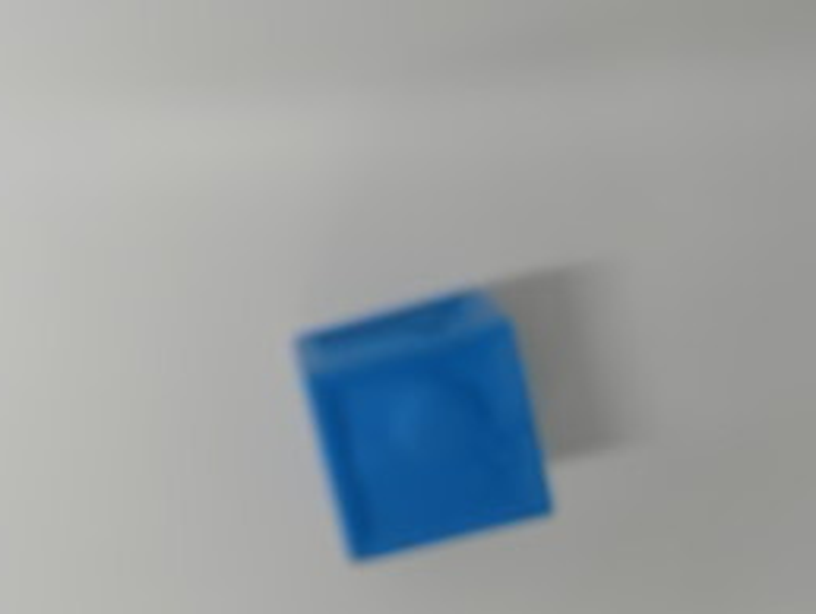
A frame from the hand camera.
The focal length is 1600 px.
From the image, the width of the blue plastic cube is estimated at 2.2 in.
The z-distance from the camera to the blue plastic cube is 16.1 in.
